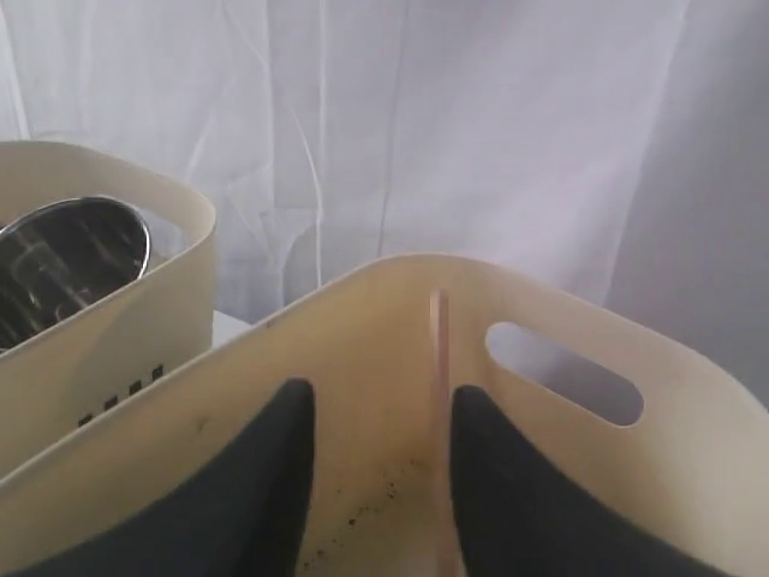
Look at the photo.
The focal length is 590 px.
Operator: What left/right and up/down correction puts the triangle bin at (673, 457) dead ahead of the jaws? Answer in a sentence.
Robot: Lining the jaws up with the triangle bin at (673, 457) requires a translation of 123 mm to the right and 90 mm down.
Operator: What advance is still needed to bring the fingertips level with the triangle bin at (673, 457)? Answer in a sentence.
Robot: Depth-wise, along the approach, the triangle bin at (673, 457) lies in front of the fingers by 102 mm.
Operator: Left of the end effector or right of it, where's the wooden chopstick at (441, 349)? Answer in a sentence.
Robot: Relative to the end effector, the wooden chopstick at (441, 349) falls on the right.
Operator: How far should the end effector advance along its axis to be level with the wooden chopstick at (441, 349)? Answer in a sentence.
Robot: Measured along the approach axis, the fingertips are short of the wooden chopstick at (441, 349) by 171 mm.
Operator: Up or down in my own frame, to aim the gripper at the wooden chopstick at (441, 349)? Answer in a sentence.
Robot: In the gripper's own frame, the vertical direction toward the wooden chopstick at (441, 349) is down.
